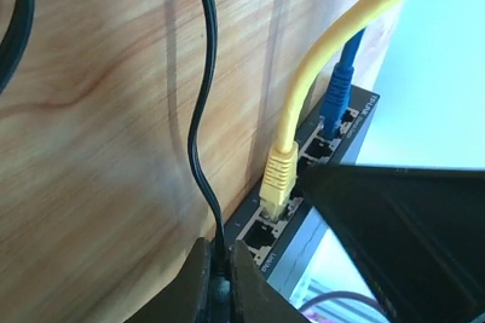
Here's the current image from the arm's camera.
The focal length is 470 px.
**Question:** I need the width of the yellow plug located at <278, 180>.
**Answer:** roughly 0.011 metres

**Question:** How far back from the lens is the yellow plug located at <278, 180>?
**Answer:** roughly 0.164 metres

